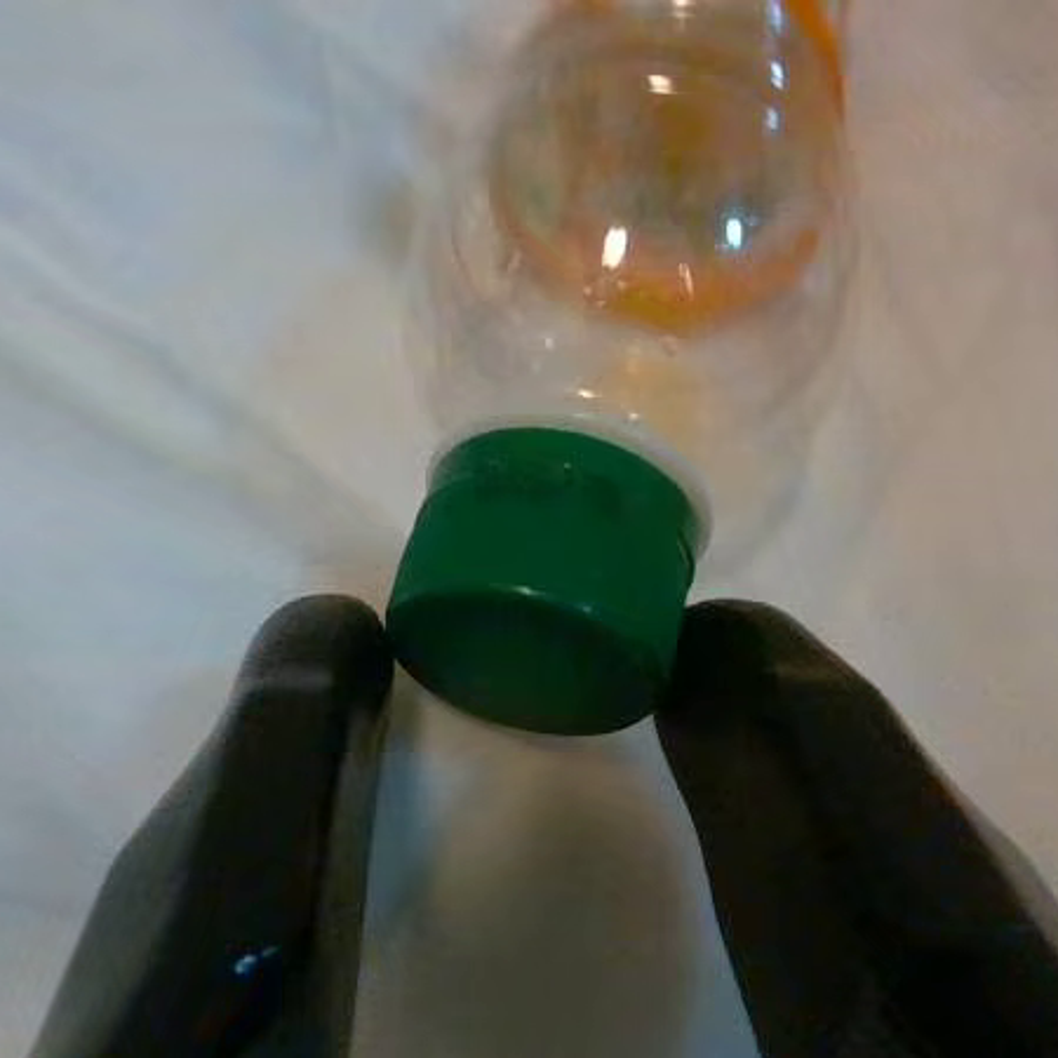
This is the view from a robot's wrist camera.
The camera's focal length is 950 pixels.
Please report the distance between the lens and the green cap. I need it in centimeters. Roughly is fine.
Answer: About 9 centimeters
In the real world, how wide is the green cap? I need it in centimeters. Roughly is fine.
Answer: About 3 centimeters
